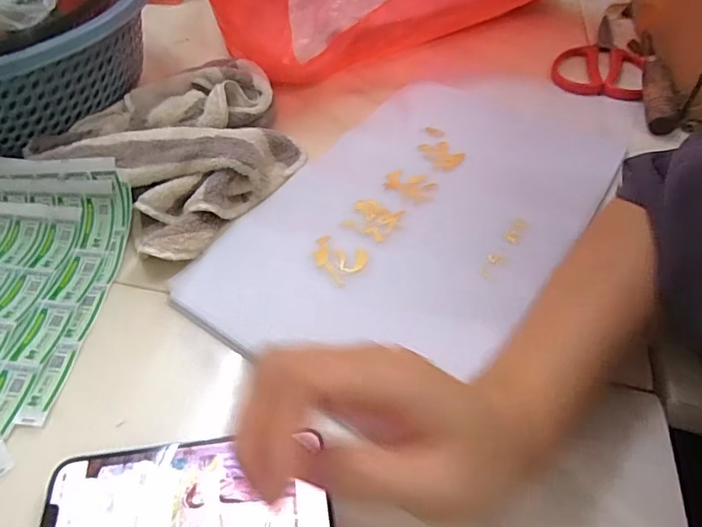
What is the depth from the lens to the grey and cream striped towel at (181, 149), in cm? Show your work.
Edges: (34, 158), (233, 60)
Actual span across the line of sight ≈ 19.6 cm
Span in pixels = √((233 − 34)² + (158 − 60)²) = 222 px
Focal length ≈ 510 px
Distance from the camera = focal length × actual span / span in pixels = 510 × 19.6 / 222 = 45.0 cm
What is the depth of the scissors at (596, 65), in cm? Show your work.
Edges: (550, 70), (644, 70)
Actual span across the line of sight ≈ 10.6 cm
Span in pixels = 644 − 550 = 94 px
Distance from the camera = focal length × actual span / span in pixels = 510 × 10.6 / 94 = 57.5 cm
